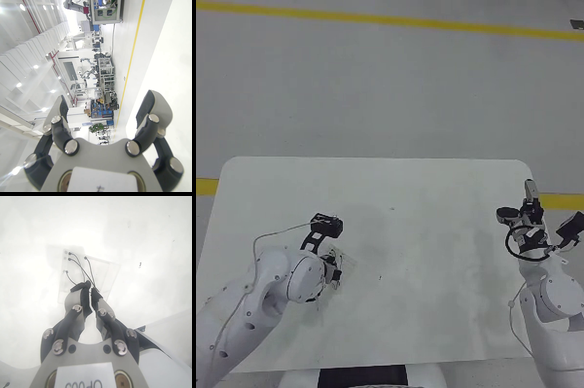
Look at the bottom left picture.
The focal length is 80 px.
Q1. Pick the nearer of the point at x=73, y=337 and the point at x=140, y=275.
A1. the point at x=73, y=337

Q2. Find the depth of the point at x=38, y=241. Give it in cm.
A2. 13.5 cm

Q3. please estimate depth for the point at x=22, y=297
Give it in cm.
A3. 16.8 cm

